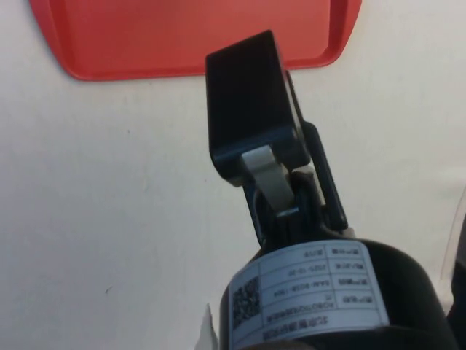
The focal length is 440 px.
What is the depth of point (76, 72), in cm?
52.9
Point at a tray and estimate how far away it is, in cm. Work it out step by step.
Position in the image: (182, 36)
Opposite edges: (46, 40), (347, 40)
Apparent size = 347 − 46 = 301 px
Actual size ≈ 36.5 cm
Distance from the camera = focal length × actual size / apparent size = 440 × 36.5 / 301 = 53.4 cm
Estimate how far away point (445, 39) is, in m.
0.61
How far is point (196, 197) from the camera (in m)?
0.63
